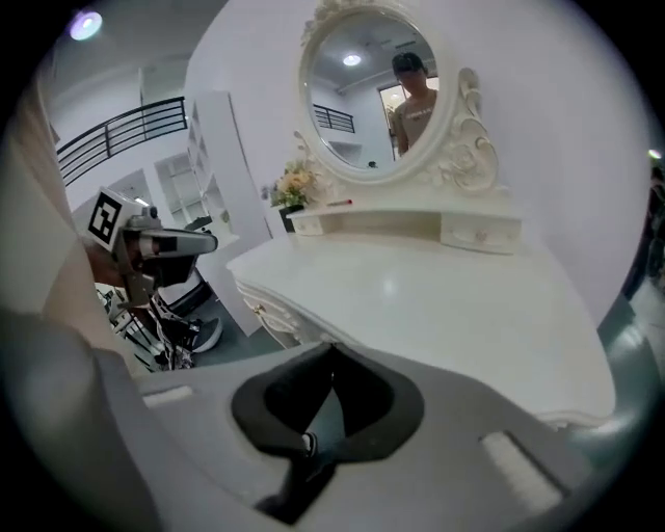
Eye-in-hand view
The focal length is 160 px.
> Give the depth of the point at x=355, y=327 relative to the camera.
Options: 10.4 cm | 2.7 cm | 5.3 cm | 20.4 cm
20.4 cm
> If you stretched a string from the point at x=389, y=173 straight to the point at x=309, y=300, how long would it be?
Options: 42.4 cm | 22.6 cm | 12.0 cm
42.4 cm
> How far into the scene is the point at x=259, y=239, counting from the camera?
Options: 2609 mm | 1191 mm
1191 mm
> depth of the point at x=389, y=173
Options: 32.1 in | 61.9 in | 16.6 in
16.6 in
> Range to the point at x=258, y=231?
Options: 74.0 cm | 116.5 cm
116.5 cm
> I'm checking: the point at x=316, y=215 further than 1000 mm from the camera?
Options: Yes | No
No
